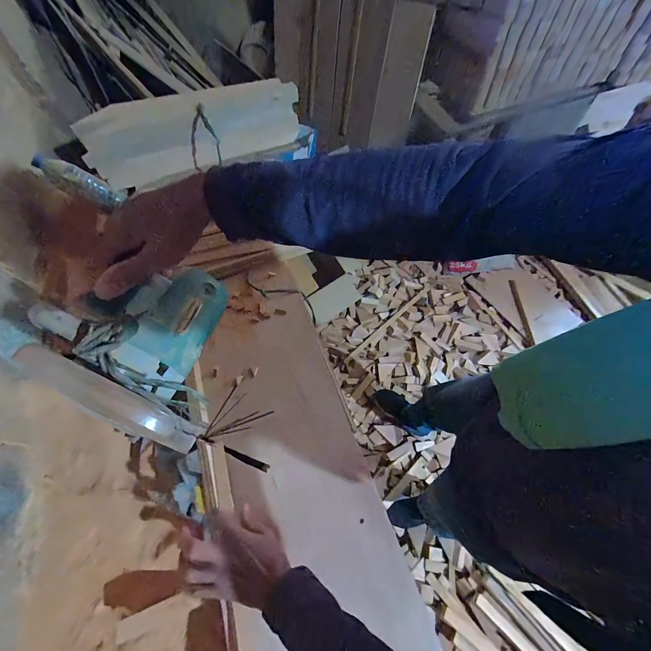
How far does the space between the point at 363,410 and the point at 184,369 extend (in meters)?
1.099

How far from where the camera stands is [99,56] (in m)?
1.163

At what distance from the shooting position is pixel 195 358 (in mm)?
450

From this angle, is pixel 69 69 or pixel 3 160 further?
pixel 69 69

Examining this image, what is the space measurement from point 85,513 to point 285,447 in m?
0.439

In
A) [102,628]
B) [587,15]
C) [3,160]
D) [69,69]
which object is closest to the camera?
[102,628]

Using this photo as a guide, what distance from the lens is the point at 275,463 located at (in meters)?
0.611

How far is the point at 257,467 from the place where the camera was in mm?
605

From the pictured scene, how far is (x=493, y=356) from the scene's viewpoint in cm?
152.4

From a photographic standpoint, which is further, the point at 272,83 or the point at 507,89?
the point at 507,89

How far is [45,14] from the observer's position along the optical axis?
3.582 ft

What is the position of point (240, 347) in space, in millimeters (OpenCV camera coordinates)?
(-201, 53, 731)

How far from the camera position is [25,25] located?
3.439 feet

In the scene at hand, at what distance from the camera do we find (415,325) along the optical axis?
155.9 cm

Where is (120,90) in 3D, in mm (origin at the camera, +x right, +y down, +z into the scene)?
(-841, -960, 1266)

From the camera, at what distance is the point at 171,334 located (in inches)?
16.98

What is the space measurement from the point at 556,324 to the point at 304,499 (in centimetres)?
167.0

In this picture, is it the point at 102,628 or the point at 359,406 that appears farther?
the point at 359,406

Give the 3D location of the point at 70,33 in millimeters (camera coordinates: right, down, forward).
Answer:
(-927, -1063, 1124)

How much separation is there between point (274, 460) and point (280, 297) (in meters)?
0.383

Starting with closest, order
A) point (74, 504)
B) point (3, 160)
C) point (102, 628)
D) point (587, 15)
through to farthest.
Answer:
point (102, 628), point (74, 504), point (3, 160), point (587, 15)

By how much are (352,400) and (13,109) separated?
1608 mm

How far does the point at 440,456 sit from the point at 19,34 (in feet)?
7.046
